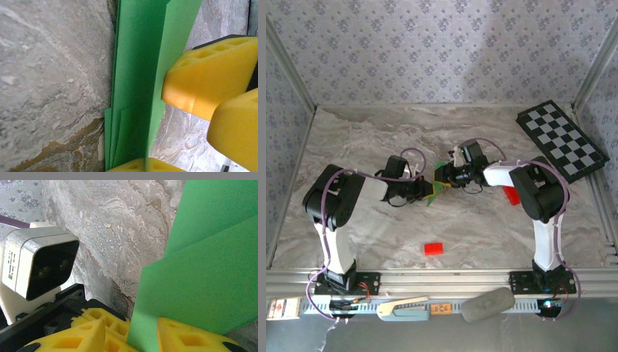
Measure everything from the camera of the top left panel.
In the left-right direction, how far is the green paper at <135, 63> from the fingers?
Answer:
left 4 millimetres
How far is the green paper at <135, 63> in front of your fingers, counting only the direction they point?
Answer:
9 millimetres
